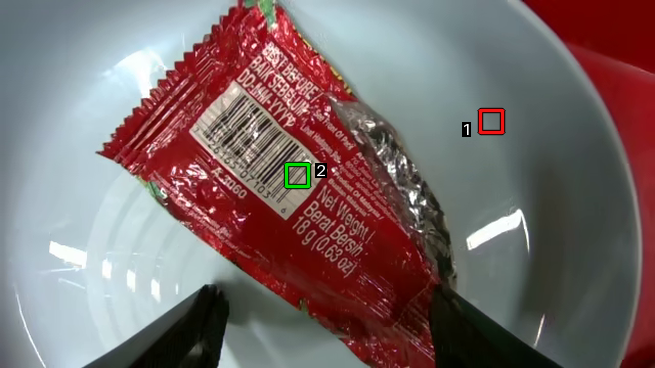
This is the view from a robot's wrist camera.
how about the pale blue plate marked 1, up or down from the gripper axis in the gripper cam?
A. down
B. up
B
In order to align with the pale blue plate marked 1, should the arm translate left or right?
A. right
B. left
A
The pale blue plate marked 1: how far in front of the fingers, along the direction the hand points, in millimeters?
15 mm
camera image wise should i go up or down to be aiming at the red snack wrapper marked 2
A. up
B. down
A
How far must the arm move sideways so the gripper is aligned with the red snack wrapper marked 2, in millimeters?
left 7 mm
